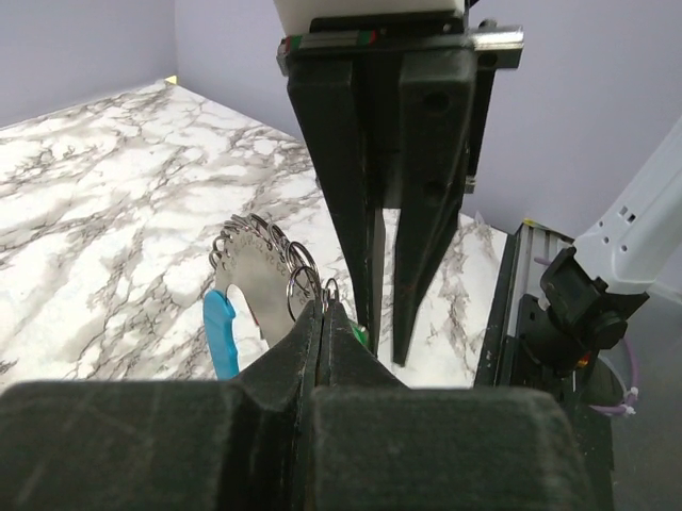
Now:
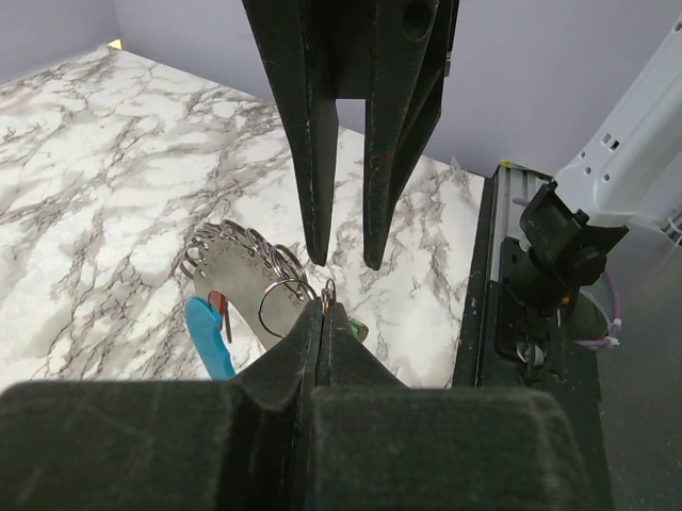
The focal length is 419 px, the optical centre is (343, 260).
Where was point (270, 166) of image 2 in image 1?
[302, 204]
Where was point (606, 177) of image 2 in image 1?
[624, 248]
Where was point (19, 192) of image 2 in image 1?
[71, 205]
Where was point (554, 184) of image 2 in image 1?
[573, 250]
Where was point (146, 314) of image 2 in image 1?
[173, 332]
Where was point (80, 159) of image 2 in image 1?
[128, 180]
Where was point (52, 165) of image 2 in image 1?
[103, 184]
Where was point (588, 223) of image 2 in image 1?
[607, 290]
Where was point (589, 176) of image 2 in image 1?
[607, 245]
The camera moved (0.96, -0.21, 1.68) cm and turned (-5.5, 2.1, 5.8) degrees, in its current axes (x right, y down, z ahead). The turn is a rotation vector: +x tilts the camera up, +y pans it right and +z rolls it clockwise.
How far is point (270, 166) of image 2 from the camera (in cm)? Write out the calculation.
Match in image 1: (302, 204)
Lens distortion: small
Without the rotation = (302, 204) rotated by (5.5, -2.1, -5.8) degrees = (278, 167)
Shift in x = 278 - 270 = 8 px, too small to triangulate
Depth ~ 58.8 cm
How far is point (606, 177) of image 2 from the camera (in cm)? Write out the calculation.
Match in image 1: (624, 248)
Lens distortion: small
Without the rotation = (624, 248) rotated by (5.5, -2.1, -5.8) degrees = (600, 181)
Shift in x = 600 - 606 = -6 px, too small to triangulate
Depth ~ 36.0 cm
